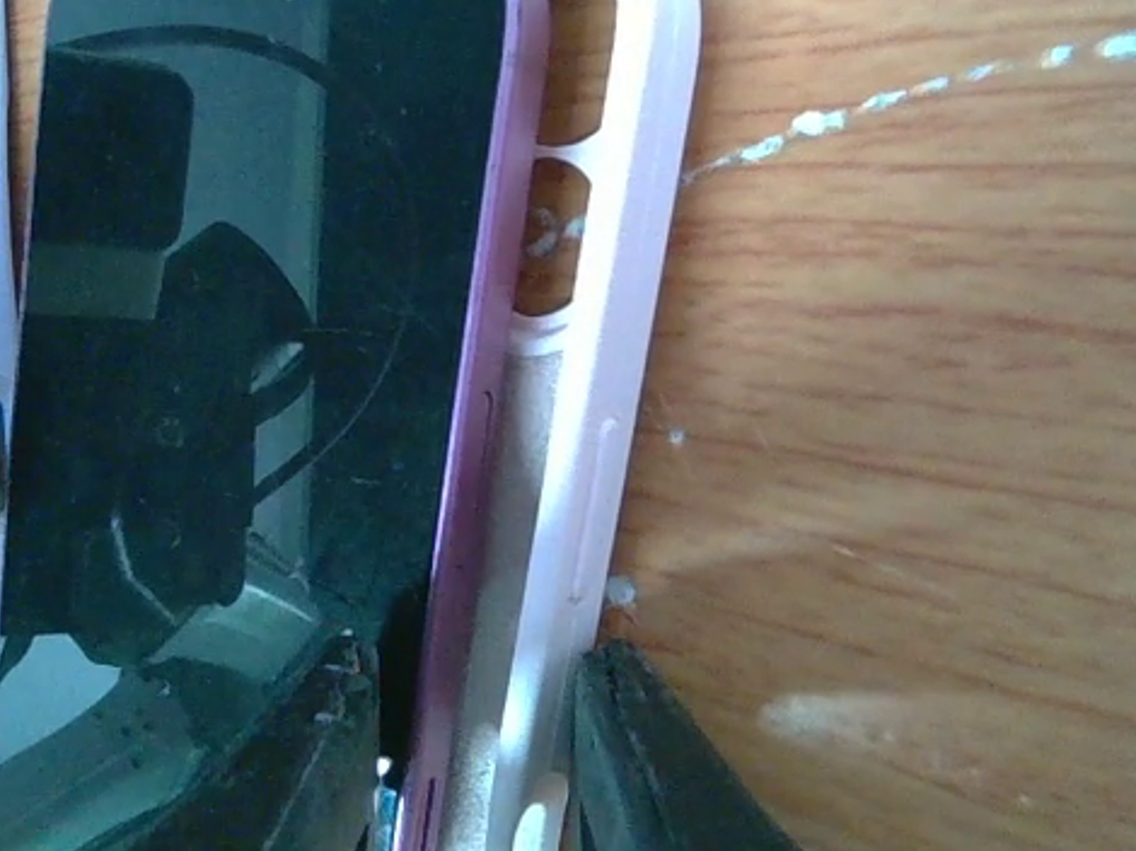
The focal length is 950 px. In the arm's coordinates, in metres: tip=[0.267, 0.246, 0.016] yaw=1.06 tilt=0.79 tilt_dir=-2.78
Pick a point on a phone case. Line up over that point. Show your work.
Phone case: pixel (576, 359)
Spot straight below the gripper: (485, 675)
Error right in the picture ≈ 0.013 m
Error up in the picture ≈ 0.032 m
Picture right, in the arm's axes = (cos(yaw), sin(yaw)) = (cos(1.06), sin(1.06)) = (0.489, 0.872)
Picture up, in the arm's axes = (-sin(yaw), cos(yaw)) = (-0.872, 0.489)
Move = error right × picture right + error up × picture up = 0.013 × (0.489, 0.872) + 0.032 × (-0.872, 0.489) = (-0.022, 0.027) m
Target = tip + move = (0.267, 0.246) + (-0.022, 0.027) = (0.245, 0.273) m
Distance to move = √((-0.022)² + 0.027²) = 0.035 m
Lined up to begin with (within 0.02 m)? 0.035 ≥ 0.02, so no
